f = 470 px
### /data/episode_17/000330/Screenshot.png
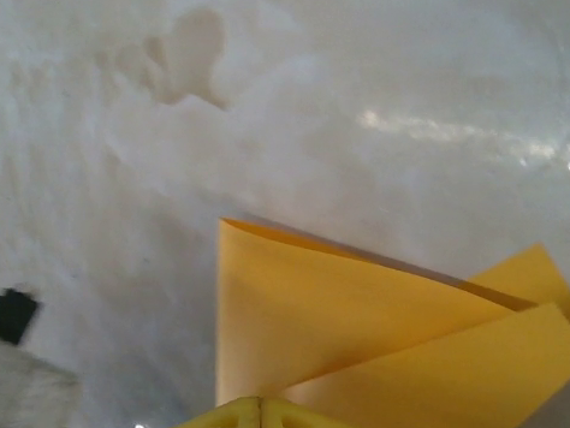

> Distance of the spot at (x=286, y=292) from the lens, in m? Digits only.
0.12
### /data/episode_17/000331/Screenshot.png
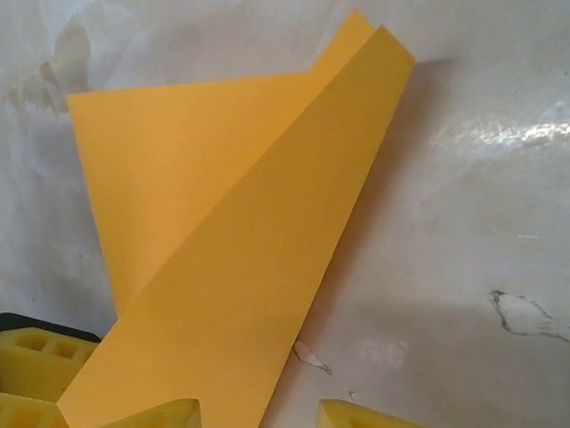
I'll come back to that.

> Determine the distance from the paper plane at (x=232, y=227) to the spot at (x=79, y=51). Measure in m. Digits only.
0.10
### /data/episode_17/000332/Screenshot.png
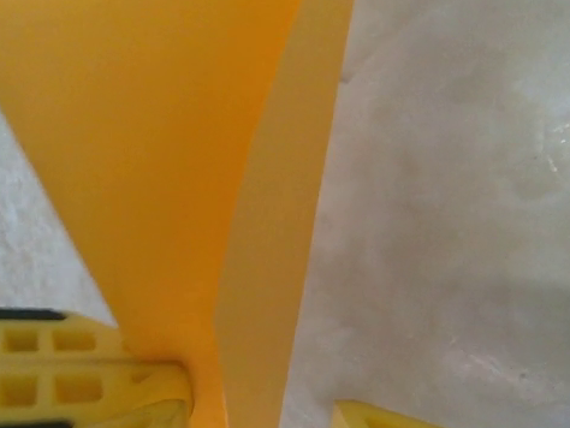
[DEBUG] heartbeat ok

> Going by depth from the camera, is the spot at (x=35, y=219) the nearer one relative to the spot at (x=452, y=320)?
no
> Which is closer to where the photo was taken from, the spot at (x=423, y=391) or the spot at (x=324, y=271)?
spot at (x=423, y=391)
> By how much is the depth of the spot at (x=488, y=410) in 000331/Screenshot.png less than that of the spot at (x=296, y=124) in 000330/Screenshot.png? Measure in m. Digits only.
0.03
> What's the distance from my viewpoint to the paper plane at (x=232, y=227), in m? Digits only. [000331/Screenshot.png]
0.10
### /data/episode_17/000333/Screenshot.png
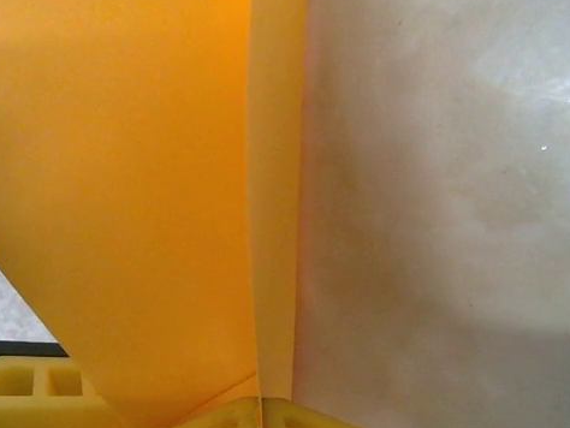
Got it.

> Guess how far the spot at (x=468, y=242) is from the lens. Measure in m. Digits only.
0.08
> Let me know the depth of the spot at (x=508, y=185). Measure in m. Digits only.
0.07
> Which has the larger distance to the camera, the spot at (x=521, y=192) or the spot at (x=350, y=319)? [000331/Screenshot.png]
spot at (x=350, y=319)
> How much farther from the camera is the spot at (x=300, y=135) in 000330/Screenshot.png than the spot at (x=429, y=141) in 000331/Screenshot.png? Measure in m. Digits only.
0.03
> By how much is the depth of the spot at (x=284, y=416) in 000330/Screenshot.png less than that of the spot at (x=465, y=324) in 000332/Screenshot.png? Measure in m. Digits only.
0.04
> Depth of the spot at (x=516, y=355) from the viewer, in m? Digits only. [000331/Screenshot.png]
0.08
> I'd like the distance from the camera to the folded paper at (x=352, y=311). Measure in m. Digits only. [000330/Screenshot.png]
0.10
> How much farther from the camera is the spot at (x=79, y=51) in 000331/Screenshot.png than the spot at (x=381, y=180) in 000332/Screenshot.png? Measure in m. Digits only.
0.03
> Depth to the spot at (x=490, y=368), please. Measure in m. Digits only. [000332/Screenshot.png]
0.12
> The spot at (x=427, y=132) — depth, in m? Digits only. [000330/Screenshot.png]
0.09
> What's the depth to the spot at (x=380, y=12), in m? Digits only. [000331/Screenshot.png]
0.09
